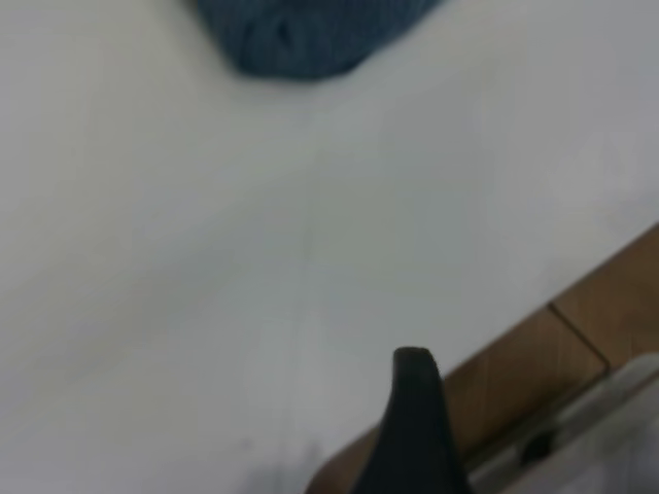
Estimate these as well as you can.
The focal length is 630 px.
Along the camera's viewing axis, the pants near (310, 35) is 44 cm out.
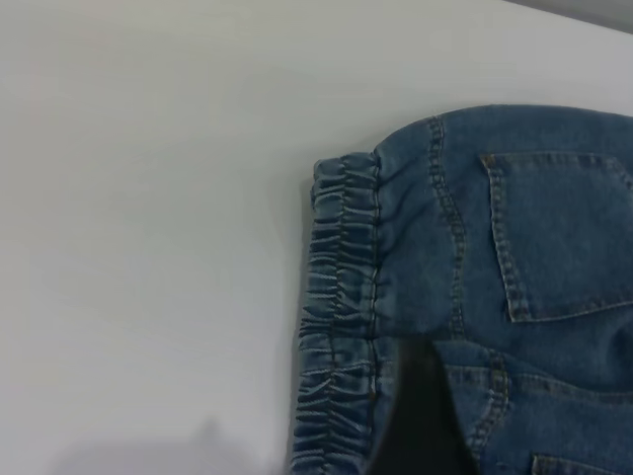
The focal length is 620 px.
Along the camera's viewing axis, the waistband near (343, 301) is 36 cm out.
